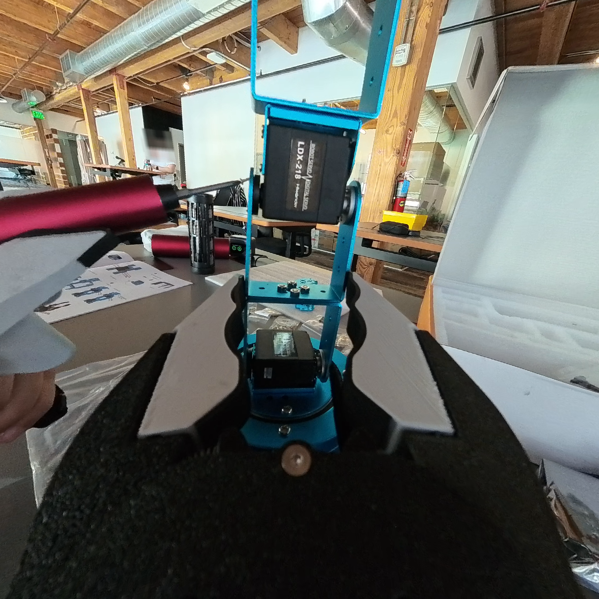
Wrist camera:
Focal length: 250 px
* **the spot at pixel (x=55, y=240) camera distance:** 0.3 ft.
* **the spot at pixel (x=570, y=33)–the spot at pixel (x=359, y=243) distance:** 17.8 ft.
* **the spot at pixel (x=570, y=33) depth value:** 11.7 ft.
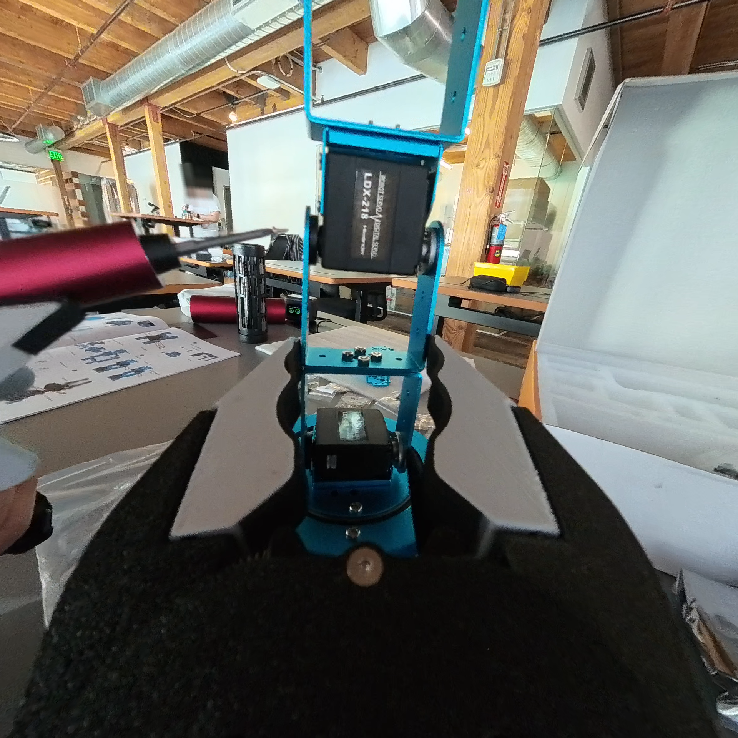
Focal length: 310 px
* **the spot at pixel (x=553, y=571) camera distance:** 0.2 ft.
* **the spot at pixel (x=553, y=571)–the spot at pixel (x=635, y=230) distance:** 1.4 ft.
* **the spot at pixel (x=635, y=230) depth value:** 1.1 ft.
